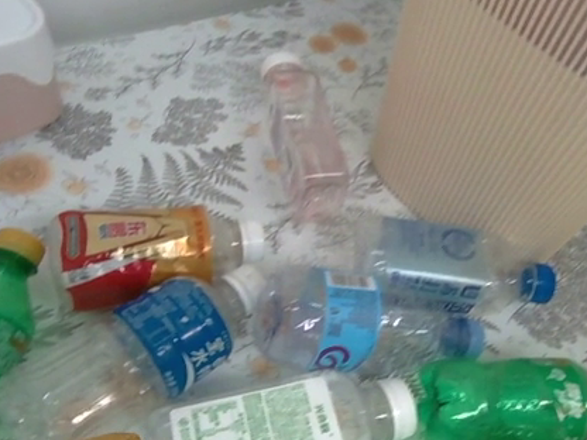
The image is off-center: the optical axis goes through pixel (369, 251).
(1) Determine the vector, in mm, from the camera's origin to the blue label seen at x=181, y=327, with components along x forward, y left, z up.
Solution: [320, 109, -44]
(2) Where would the green bottle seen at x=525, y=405 be in the camera's coordinate system (x forward, y left, z up)? Give x, y, z in mm.
Solution: [351, -98, -98]
